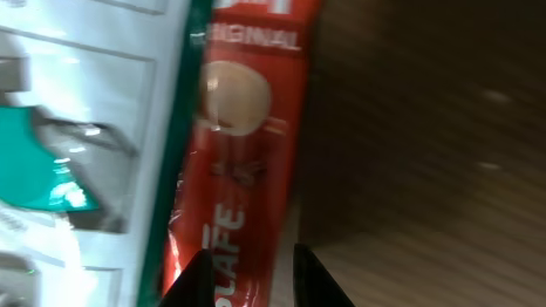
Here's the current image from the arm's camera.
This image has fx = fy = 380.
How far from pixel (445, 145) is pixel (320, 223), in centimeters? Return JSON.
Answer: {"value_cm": 3.7}
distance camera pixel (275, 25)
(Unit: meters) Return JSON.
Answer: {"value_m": 0.079}
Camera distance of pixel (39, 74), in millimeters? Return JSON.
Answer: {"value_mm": 72}
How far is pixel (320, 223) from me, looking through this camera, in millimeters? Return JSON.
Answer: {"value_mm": 103}
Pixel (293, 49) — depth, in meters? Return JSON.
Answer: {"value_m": 0.081}
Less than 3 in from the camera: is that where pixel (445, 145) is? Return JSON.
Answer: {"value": false}
